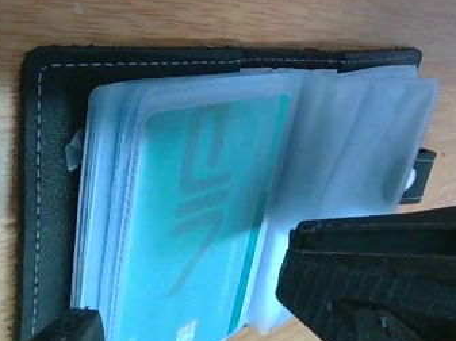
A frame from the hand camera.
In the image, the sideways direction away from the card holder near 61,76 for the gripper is right.
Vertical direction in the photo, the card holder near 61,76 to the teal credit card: down.
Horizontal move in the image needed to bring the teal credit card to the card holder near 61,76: left.
